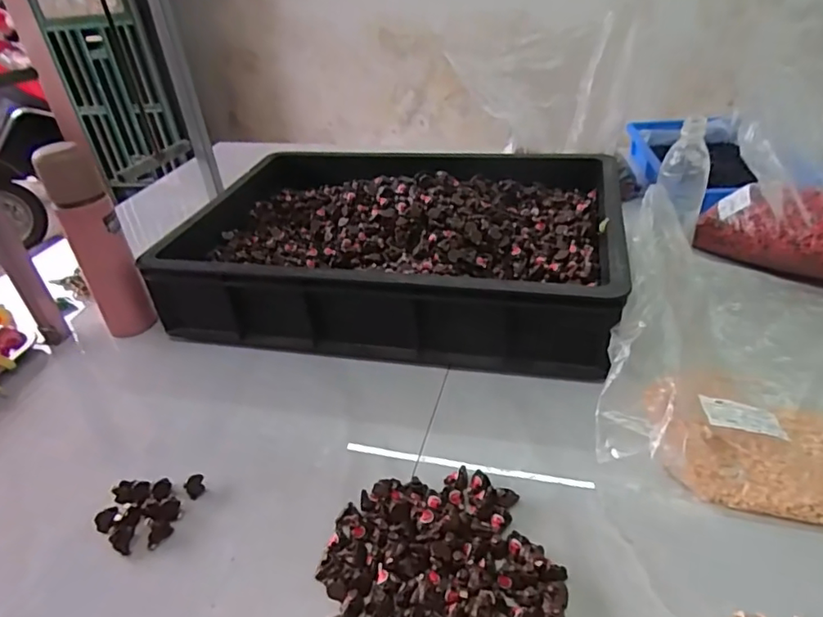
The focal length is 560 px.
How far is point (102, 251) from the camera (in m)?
0.720
